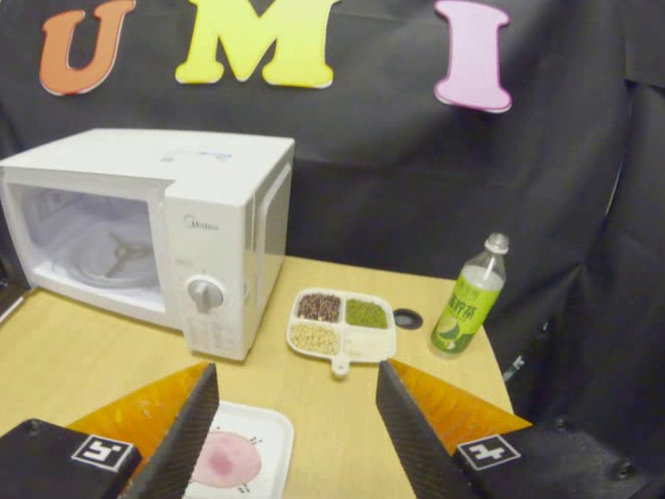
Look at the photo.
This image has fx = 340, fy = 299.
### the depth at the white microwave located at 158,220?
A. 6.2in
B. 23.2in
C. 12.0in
C

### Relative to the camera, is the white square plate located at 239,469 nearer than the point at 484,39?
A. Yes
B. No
A

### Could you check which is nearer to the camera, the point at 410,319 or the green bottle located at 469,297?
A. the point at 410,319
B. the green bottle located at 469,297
B

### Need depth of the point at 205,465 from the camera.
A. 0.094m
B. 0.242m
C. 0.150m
B

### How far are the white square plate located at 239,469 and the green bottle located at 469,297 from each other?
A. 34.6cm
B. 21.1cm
A

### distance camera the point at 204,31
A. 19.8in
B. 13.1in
A

